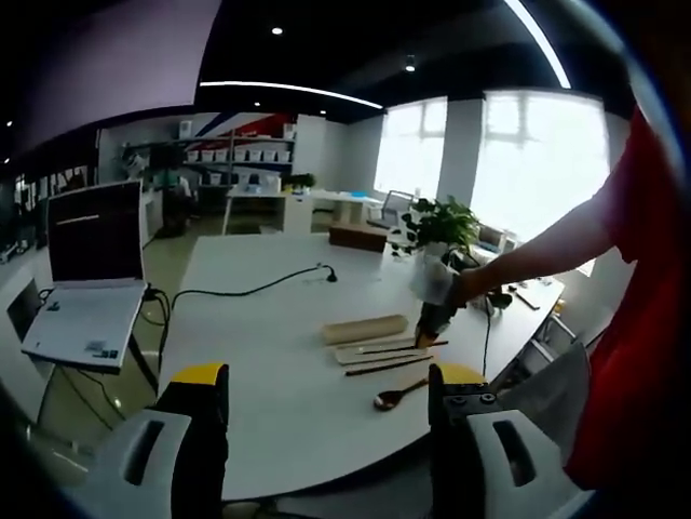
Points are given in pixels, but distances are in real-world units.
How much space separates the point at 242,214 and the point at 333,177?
271.0 centimetres

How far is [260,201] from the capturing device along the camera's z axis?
15.992ft

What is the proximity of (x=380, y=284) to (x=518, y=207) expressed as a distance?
240.7 centimetres

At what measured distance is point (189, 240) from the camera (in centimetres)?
329.9

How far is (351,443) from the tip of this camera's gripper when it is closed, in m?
0.291

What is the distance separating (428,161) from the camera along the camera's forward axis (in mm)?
3404

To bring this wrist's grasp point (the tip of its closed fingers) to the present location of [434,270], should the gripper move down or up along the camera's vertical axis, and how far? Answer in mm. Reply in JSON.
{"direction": "up", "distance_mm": 35}

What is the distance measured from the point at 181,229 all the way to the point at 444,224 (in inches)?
176.03

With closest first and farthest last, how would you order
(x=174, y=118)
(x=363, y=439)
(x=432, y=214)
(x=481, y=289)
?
(x=363, y=439) → (x=481, y=289) → (x=432, y=214) → (x=174, y=118)

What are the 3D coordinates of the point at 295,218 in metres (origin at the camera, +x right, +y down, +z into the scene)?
(-0.611, -0.598, 3.129)

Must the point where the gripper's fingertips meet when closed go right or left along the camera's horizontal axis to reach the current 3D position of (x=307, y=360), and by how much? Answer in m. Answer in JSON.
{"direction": "left", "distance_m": 0.065}

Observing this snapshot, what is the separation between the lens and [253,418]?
300 mm

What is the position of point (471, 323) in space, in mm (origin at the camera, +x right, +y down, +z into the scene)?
(437, 204, 642)

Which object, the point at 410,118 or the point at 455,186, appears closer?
the point at 455,186

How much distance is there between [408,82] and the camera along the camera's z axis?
302.6 cm

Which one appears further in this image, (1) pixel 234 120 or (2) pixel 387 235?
(1) pixel 234 120

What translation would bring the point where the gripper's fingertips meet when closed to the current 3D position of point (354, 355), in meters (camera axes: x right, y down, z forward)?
(0.039, 0.162, 0.365)

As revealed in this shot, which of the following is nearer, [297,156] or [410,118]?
[410,118]

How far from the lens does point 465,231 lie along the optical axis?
1.060 m

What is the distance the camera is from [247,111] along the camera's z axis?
4.687 meters

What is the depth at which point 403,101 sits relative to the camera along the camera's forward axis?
12.078 ft

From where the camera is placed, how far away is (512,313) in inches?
28.27

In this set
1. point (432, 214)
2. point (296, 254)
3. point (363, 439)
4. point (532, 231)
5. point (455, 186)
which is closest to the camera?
point (363, 439)

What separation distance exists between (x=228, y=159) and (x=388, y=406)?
6.028 meters

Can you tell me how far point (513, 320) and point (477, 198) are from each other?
2.505 metres

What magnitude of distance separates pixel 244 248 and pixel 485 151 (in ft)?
10.172

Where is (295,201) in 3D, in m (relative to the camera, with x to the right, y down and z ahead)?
(-0.606, -0.833, 3.068)
